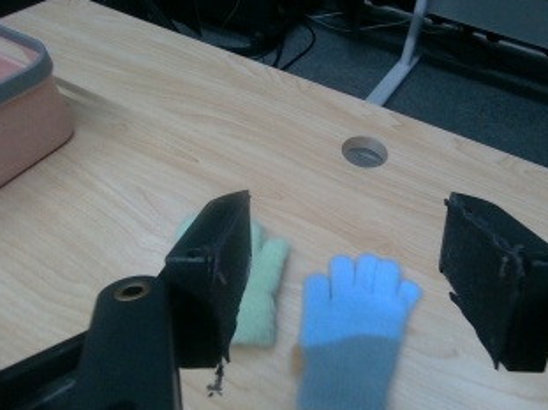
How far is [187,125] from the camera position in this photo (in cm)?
43.1

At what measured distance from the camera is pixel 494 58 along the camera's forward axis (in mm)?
1690

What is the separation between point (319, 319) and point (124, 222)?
0.621ft

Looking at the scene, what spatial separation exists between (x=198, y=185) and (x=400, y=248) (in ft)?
0.647

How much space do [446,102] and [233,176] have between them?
136.7cm

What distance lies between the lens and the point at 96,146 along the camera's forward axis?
0.408 metres

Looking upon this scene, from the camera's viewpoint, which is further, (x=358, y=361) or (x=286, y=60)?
(x=286, y=60)

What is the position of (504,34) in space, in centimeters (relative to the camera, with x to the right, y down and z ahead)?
(86.0, -63.9, 134.4)

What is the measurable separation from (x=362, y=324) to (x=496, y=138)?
4.441 feet

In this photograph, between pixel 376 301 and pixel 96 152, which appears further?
pixel 96 152

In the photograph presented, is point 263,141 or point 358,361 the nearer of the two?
point 358,361

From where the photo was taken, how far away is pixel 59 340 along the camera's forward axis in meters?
0.281

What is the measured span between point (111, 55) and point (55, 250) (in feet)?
0.990

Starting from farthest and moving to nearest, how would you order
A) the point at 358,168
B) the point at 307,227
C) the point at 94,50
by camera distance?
the point at 94,50
the point at 358,168
the point at 307,227

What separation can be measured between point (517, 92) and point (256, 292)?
171.3 centimetres

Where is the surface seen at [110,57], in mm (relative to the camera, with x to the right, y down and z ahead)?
(-211, -192, 516)

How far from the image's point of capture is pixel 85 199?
0.363 meters

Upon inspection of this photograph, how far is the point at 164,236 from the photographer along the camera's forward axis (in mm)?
337

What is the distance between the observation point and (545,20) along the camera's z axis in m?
1.237

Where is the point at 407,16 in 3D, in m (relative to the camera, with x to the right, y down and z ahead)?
(0.661, -0.930, 1.824)

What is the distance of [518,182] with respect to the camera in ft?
1.240

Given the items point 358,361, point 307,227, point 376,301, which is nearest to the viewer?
point 358,361

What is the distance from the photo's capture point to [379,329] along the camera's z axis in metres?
0.269
